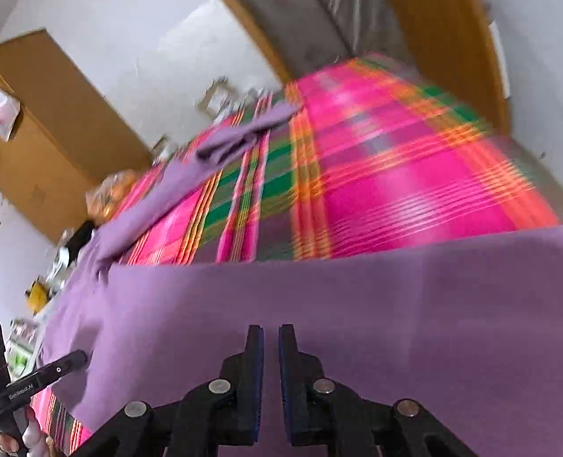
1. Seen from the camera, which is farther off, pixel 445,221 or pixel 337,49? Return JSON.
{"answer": "pixel 337,49"}
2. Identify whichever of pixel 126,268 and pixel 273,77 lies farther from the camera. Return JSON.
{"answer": "pixel 273,77"}
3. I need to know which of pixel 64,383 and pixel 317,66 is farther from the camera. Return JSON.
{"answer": "pixel 317,66"}
